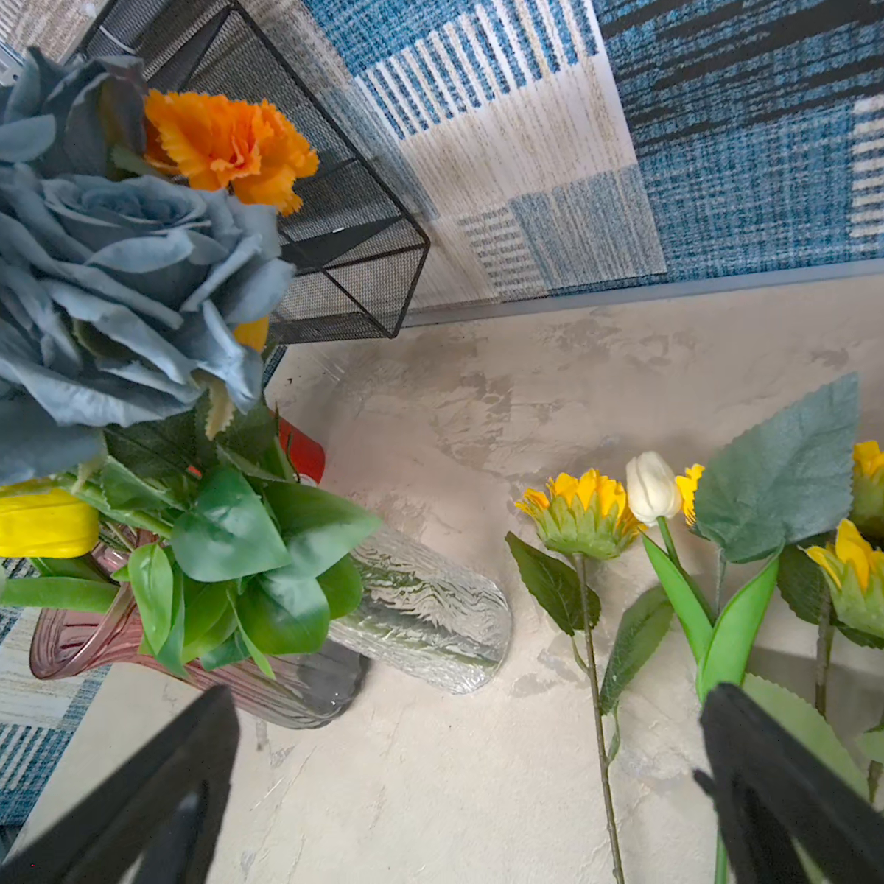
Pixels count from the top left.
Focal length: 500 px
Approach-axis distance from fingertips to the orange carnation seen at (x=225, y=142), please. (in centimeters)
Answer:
15.9 centimeters.
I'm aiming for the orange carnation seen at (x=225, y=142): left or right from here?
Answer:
Left.
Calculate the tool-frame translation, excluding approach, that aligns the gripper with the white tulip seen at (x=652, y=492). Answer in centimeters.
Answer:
Right by 11.5 centimeters / down by 8.4 centimeters.
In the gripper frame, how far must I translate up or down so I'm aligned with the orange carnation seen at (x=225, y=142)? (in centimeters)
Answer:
Up by 9.7 centimeters.
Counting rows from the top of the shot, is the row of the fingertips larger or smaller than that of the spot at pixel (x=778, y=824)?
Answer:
Smaller.
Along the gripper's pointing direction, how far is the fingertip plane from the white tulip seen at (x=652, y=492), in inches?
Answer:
8.3 inches.
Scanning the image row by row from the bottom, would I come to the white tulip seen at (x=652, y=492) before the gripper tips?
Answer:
No.
